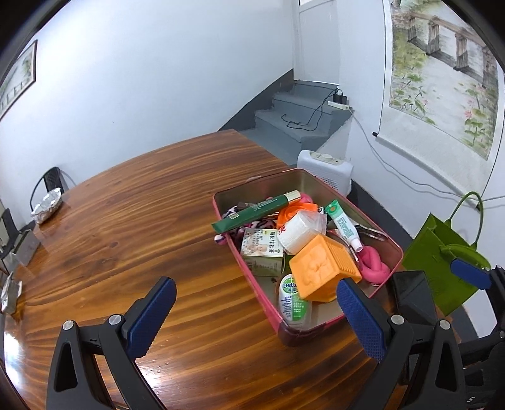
Input: Image-space vertical direction of the gold cap at [293, 196] relative to the Dettol bottle: up or down?
Output: up
Input: Is the measured width of the small cream box at [264, 252] above 3 centimeters? True or false?
Output: True
Input: Tell me the move, in the camera's own directions (left/right, up/down, forward/back), that brings the gold cap at [293, 196] to where the small cream box at [264, 252] is. Measure in centimeters. Count right and down and forward as positive.
Output: (-4.2, +7.0, -3.7)
